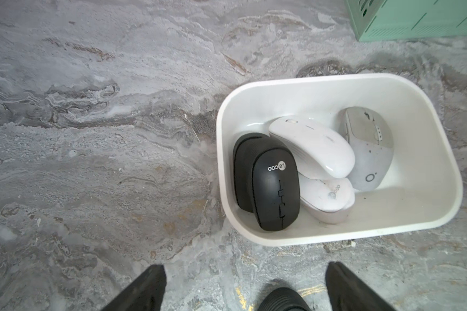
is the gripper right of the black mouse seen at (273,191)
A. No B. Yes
A.
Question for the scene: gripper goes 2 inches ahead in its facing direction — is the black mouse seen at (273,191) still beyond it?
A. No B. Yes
B.
